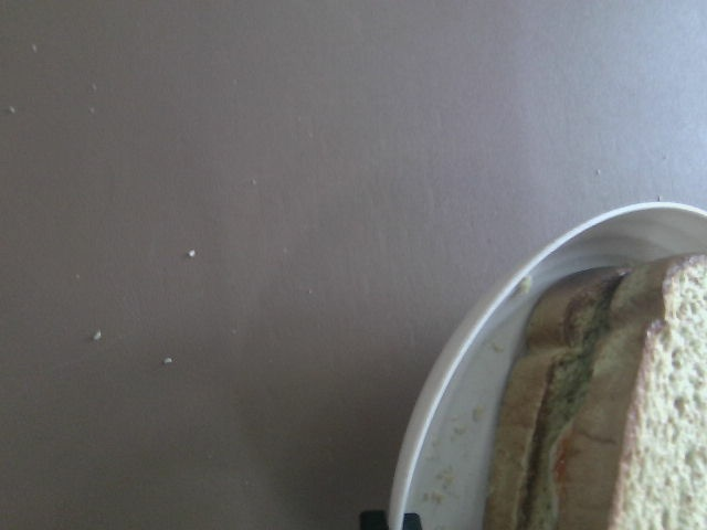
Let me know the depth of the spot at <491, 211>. 23.0 centimetres
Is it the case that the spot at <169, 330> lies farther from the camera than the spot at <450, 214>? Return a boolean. False
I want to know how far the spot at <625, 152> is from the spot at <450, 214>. 10.7 centimetres
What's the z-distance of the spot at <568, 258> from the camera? 18.8 centimetres
